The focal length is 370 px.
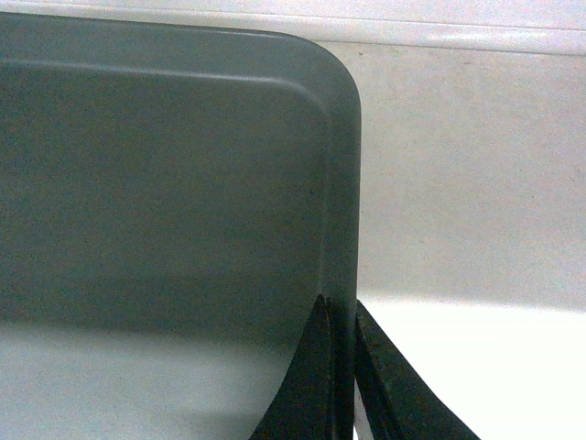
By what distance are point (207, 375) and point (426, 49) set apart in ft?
0.962

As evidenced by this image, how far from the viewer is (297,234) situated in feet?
0.382

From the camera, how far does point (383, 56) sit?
288 millimetres

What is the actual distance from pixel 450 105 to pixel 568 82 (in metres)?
0.096

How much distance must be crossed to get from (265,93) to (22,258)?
10.1cm

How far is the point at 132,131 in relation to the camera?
0.135 metres

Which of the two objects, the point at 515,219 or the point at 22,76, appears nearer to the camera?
the point at 22,76

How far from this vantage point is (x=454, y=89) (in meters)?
0.272

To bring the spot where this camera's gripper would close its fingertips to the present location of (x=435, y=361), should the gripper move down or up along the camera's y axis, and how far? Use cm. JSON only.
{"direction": "down", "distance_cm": 4.4}

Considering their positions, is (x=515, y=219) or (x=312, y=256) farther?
(x=515, y=219)

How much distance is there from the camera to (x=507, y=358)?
18.1 cm

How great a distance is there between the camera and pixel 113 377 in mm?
96

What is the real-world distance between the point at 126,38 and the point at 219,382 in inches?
5.01

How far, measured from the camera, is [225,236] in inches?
4.58

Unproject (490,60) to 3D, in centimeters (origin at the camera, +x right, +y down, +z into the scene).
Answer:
(14.9, -13.1, 28.4)

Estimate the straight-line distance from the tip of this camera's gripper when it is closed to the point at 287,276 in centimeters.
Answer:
1.7

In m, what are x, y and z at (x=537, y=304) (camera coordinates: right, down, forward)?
(0.128, 0.042, 0.195)

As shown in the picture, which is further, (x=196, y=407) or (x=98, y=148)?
(x=98, y=148)

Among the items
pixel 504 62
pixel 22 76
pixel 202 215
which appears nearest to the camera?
pixel 202 215

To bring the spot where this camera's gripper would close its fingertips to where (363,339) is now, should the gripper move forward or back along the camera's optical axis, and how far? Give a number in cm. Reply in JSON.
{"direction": "back", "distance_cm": 2.1}

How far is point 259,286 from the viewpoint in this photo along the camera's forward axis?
0.109m

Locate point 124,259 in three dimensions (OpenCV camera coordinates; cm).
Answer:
(-5.3, 1.0, 11.2)

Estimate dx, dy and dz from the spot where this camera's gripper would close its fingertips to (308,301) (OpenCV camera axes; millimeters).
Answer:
(-6, -1, 5)

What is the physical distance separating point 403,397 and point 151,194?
0.321ft

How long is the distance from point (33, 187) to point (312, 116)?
99mm

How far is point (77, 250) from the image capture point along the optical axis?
0.112m

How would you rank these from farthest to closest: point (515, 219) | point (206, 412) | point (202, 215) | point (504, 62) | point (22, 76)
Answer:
point (504, 62)
point (515, 219)
point (22, 76)
point (202, 215)
point (206, 412)
